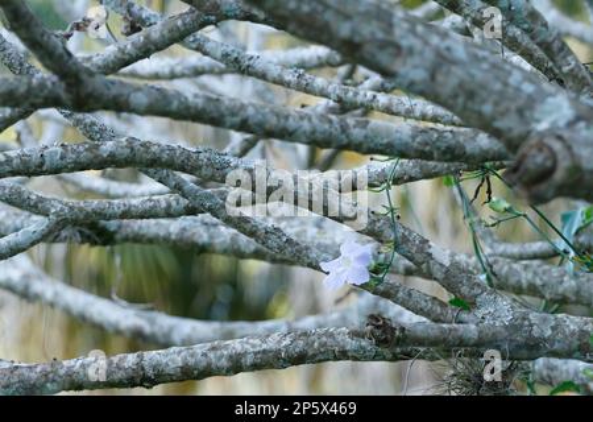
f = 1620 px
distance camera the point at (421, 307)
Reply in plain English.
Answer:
In this image, the depth of the point at (421, 307) is roughly 2.05 meters.
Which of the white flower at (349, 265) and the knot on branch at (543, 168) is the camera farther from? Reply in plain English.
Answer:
Between the white flower at (349, 265) and the knot on branch at (543, 168), the object deeper in the scene is the white flower.
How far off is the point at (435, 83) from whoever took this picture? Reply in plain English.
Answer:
In camera coordinates, the point at (435, 83) has a depth of 1.44 meters.
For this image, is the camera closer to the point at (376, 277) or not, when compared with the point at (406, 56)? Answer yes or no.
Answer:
no
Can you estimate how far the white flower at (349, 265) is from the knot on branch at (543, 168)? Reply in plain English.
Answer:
As the crow flies, the knot on branch at (543, 168) to the white flower at (349, 265) is 0.54 meters.
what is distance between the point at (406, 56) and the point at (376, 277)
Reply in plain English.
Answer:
In the real scene, the point at (406, 56) and the point at (376, 277) are separated by 0.58 meters, point to point.
